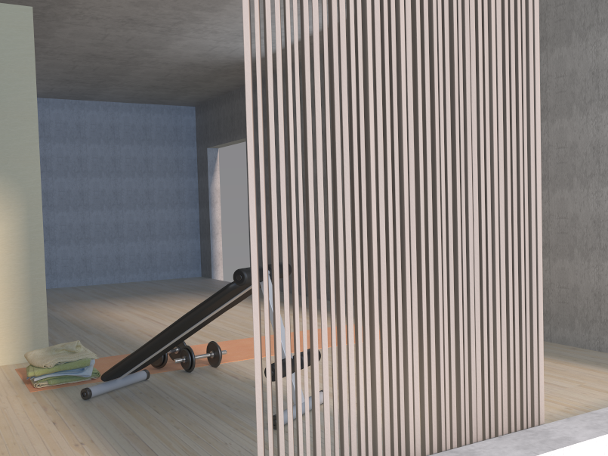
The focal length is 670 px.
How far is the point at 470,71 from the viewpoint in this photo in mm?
2138

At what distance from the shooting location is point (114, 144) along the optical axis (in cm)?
1030

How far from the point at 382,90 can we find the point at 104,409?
243cm

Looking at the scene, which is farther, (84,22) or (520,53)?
(84,22)

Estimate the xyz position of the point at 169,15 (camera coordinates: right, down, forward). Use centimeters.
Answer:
(-118, -186, 594)

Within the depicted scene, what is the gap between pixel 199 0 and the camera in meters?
5.54

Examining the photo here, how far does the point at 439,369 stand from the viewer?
207 centimetres

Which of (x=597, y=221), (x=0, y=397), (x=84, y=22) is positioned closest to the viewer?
(x=0, y=397)

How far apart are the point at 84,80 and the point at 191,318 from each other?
6105mm

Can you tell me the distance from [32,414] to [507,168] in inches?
107

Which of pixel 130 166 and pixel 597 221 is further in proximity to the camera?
pixel 130 166

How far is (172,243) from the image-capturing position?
35.3ft

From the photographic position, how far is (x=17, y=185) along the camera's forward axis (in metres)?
4.75

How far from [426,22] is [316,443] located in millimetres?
1277

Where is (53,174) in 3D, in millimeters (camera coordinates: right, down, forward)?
(-3666, -782, 9858)

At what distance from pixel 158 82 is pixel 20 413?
607cm

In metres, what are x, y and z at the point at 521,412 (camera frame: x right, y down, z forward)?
(0.75, 0.63, 2.27)

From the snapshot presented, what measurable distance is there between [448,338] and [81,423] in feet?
6.71

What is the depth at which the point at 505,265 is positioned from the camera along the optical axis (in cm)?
225

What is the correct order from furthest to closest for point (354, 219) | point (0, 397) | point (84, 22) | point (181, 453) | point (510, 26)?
point (84, 22) → point (0, 397) → point (181, 453) → point (510, 26) → point (354, 219)

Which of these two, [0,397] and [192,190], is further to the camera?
[192,190]

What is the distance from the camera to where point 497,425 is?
2206 millimetres

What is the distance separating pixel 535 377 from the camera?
2286mm
